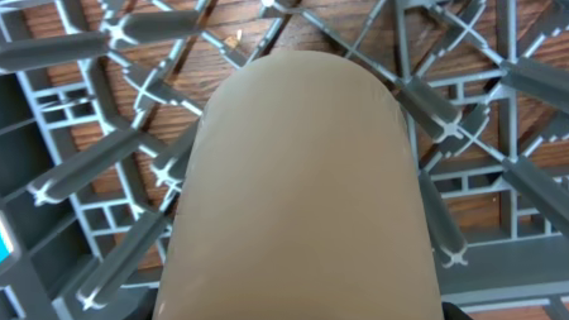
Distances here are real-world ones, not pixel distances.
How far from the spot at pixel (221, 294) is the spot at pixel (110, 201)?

20.5 cm

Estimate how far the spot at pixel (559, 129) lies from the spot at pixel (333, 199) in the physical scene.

17.9 cm

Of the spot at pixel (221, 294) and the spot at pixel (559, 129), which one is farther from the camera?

the spot at pixel (559, 129)

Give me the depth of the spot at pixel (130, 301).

25.5 cm

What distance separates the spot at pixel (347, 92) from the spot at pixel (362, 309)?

5.6 cm

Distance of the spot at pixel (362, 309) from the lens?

6.5 cm

